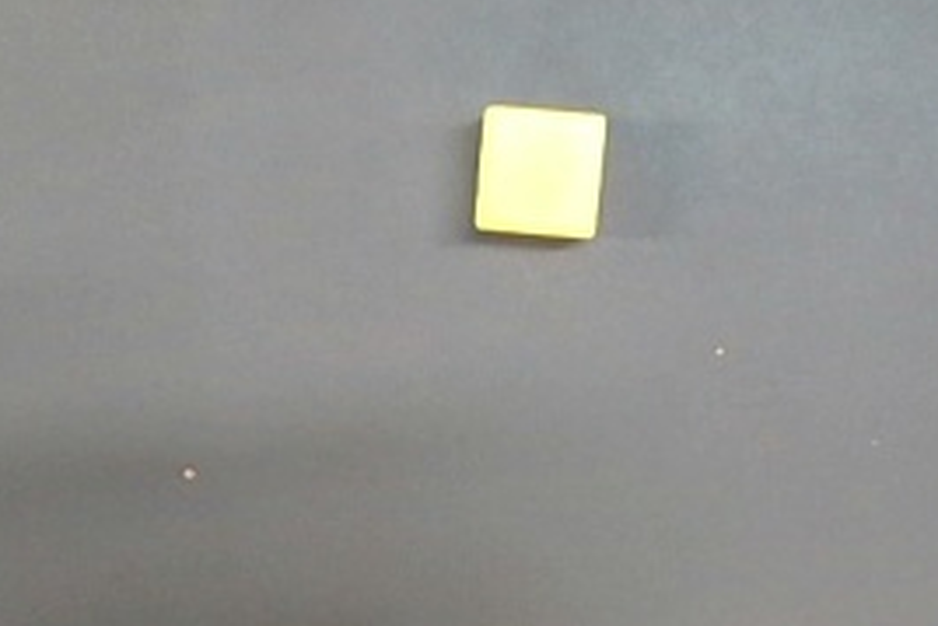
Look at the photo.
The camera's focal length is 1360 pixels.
the small bright yellow block aperture needed: 4.8cm
the small bright yellow block depth value: 54.3cm
